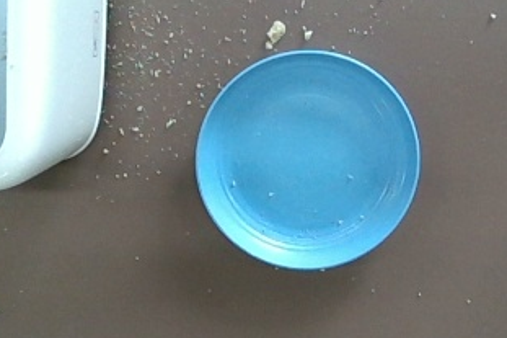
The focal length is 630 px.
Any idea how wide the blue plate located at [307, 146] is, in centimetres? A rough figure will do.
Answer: roughly 20 cm
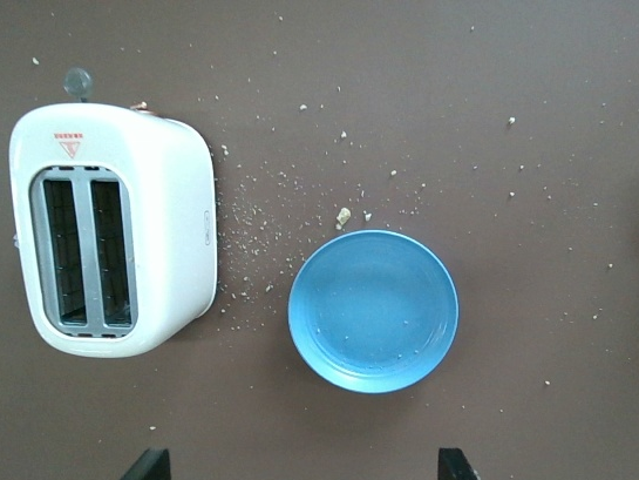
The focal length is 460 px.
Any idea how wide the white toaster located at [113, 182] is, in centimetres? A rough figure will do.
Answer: roughly 19 cm
